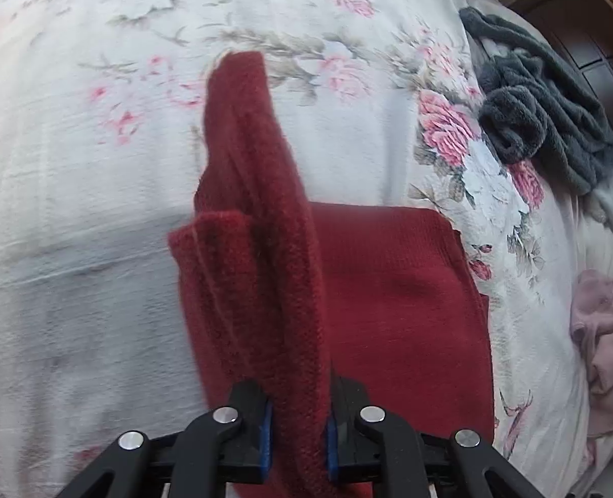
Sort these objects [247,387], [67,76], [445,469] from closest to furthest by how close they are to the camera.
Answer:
[445,469]
[247,387]
[67,76]

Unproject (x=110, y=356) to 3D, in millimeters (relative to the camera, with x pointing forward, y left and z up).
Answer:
(204, 159, -84)

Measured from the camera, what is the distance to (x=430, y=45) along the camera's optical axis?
47.0cm

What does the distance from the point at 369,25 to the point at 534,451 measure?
2.599 ft

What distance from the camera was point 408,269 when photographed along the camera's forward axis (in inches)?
12.53

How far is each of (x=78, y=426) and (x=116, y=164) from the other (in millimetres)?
242

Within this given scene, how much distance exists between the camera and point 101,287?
22.0 centimetres

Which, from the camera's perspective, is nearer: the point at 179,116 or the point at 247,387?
the point at 247,387

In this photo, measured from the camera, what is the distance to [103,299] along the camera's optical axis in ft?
0.712

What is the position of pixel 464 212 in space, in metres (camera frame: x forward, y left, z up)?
(0.371, -0.208, 0.051)

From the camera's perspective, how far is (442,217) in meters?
0.355

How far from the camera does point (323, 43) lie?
1.270 feet

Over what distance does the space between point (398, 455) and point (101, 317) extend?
0.243m

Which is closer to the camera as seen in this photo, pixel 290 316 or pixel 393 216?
pixel 290 316

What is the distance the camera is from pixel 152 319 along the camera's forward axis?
22.7 cm

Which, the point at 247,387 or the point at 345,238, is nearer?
the point at 247,387

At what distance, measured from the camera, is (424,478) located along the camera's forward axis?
0.169 feet

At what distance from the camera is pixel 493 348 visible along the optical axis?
33.5 centimetres

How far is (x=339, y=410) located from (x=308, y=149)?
29.2cm

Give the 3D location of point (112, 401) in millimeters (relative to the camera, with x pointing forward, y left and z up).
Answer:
(192, 156, -119)

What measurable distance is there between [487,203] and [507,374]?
24.4cm

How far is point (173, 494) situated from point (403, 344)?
0.277 meters

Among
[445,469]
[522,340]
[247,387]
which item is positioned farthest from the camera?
[522,340]
